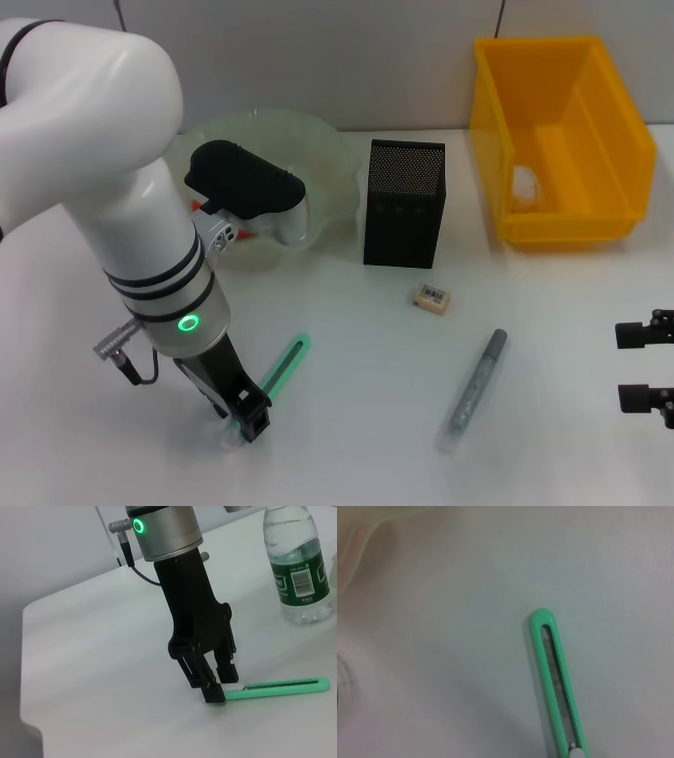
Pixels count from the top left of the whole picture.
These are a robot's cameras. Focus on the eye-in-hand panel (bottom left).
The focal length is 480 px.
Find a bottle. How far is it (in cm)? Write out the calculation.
Pixel: (297, 563)
Edge pixels: (269, 560), (320, 548)
Apparent size = sqrt((320 - 269)^2 + (560 - 548)^2) = 52 px
Physical size ≈ 5.8 cm
Distance from the camera = focal length * physical size / apparent size = 480 * 5.8 / 52 = 53.5 cm
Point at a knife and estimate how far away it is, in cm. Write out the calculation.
Pixel: (277, 688)
Edge pixels: (224, 693), (329, 684)
Apparent size = sqrt((329 - 224)^2 + (693 - 684)^2) = 105 px
Physical size ≈ 10.3 cm
Distance from the camera = focal length * physical size / apparent size = 480 * 10.3 / 105 = 47.1 cm
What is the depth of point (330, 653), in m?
0.500
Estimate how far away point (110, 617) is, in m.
0.748
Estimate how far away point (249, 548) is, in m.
0.850
